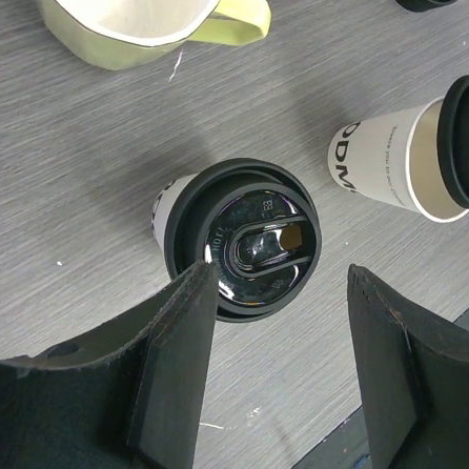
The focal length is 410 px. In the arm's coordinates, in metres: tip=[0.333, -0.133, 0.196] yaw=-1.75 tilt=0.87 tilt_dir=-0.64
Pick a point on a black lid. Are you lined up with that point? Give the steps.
Black lid: at (243, 217)
Where the gripper would land if it went straight down: (222, 242)
Offset right in the picture ≈ 0.010 m
Offset up in the picture ≈ 0.012 m
Picture right, in the arm's axes = (cos(yaw), sin(yaw)) = (cos(-1.75), sin(-1.75)) = (-0.178, -0.984)
Picture up, in the arm's axes = (-sin(yaw), cos(yaw)) = (0.984, -0.178)
Move = offset right * picture right + offset up * picture up = 0.010 * (-0.178, -0.984) + 0.012 * (0.984, -0.178) = (0.010, -0.012) m
Target = tip + move = (0.333, -0.133) + (0.010, -0.012) = (0.343, -0.145) m
Distance to move = sqrt(0.010^2 + (-0.012)^2) = 0.016 m
Lined up (within 0.02 m)? 0.016 < 0.02, so yes
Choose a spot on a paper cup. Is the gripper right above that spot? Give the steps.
Paper cup: at (384, 158)
Where the gripper would land if it went straight down: (222, 242)
Offset right in the picture ≈ 0.132 m
Offset up in the picture ≈ 0.043 m
Picture right, in the arm's axes = (cos(yaw), sin(yaw)) = (cos(-1.75), sin(-1.75)) = (-0.178, -0.984)
Picture up, in the arm's axes = (-sin(yaw), cos(yaw)) = (0.984, -0.178)
Move = offset right * picture right + offset up * picture up = 0.132 * (-0.178, -0.984) + 0.043 * (0.984, -0.178) = (0.019, -0.138) m
Target = tip + move = (0.333, -0.133) + (0.019, -0.138) = (0.352, -0.271) m
Distance to move = sqrt(0.019^2 + (-0.138)^2) = 0.139 m
Lined up (within 0.02 m)? 0.139 >= 0.02, so no
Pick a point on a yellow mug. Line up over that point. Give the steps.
Yellow mug: at (119, 16)
Where the gripper would land if it went straight down: (222, 242)
Offset right in the picture ≈ -0.030 m
Offset up in the picture ≈ 0.134 m
Picture right, in the arm's axes = (cos(yaw), sin(yaw)) = (cos(-1.75), sin(-1.75)) = (-0.178, -0.984)
Picture up, in the arm's axes = (-sin(yaw), cos(yaw)) = (0.984, -0.178)
Move = offset right * picture right + offset up * picture up = -0.030 * (-0.178, -0.984) + 0.134 * (0.984, -0.178) = (0.137, 0.006) m
Target = tip + move = (0.333, -0.133) + (0.137, 0.006) = (0.470, -0.127) m
Distance to move = sqrt(0.137^2 + 0.006^2) = 0.137 m
Lined up before moving (within 0.02 m)? 0.137 >= 0.02, so no
